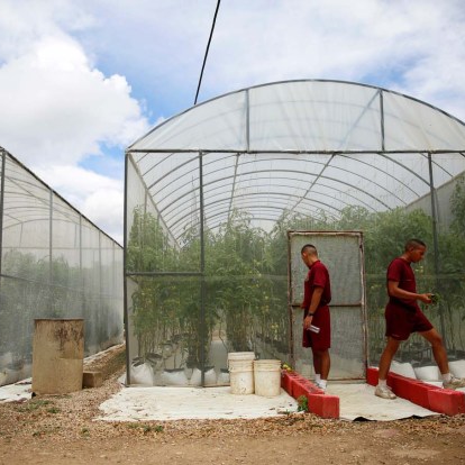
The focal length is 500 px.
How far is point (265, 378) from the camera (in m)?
5.39
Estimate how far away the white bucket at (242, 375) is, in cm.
556.2
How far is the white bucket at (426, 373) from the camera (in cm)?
624.6
